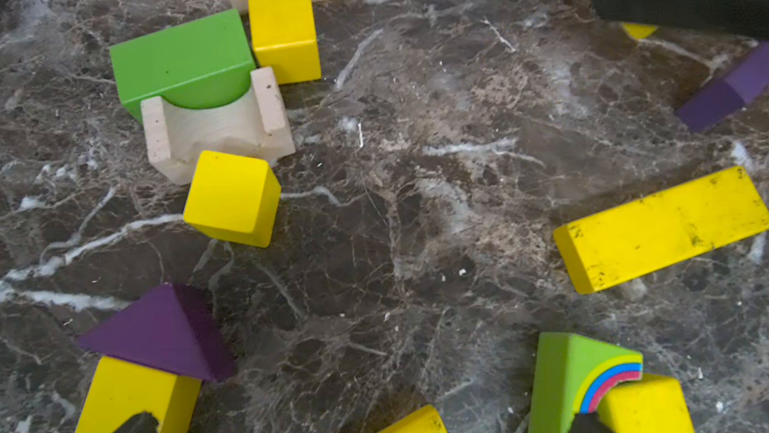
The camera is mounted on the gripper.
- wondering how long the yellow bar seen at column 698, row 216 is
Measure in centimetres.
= 9.3
